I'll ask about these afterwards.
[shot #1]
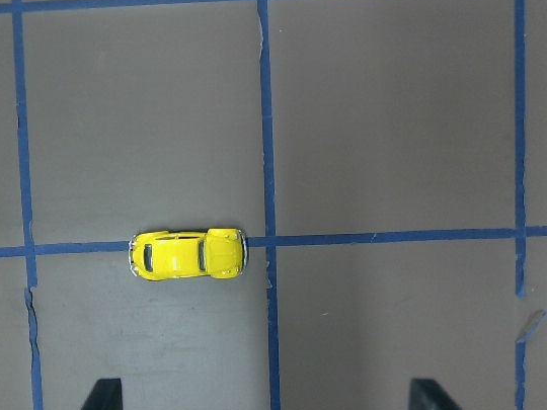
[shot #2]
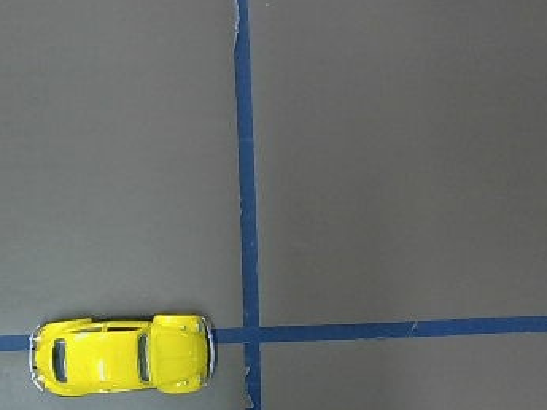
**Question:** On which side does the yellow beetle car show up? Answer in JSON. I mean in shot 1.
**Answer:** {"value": "left"}

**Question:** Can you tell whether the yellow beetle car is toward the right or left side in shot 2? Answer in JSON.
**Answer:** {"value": "left"}

